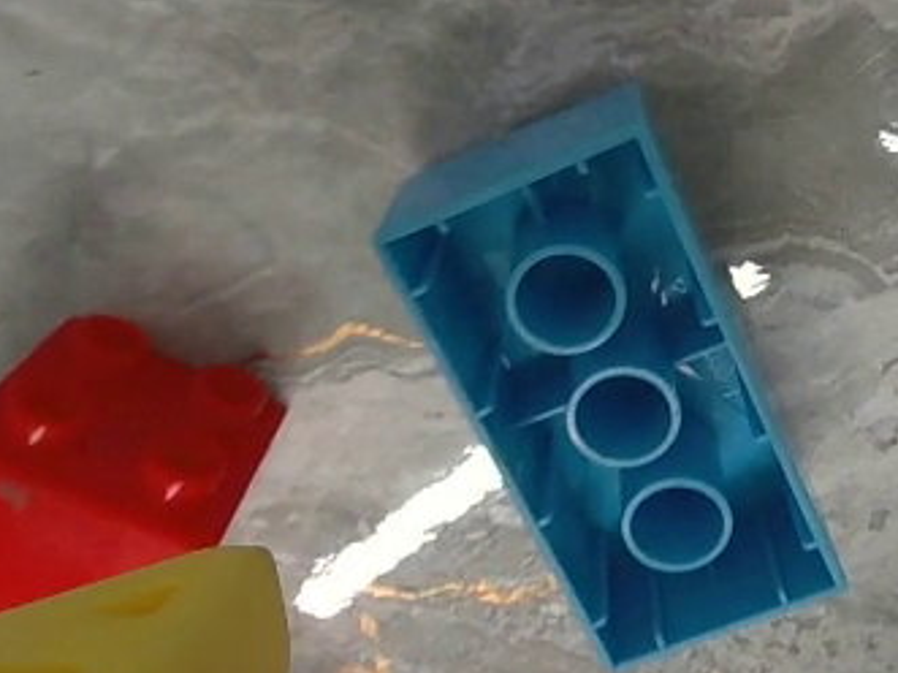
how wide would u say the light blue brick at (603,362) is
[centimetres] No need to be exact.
around 3 centimetres
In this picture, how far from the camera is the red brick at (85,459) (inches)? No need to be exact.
around 5 inches
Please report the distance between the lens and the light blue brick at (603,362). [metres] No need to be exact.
around 0.12 metres
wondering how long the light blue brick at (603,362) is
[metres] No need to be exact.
around 0.07 metres
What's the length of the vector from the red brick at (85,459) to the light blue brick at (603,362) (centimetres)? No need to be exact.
around 6 centimetres
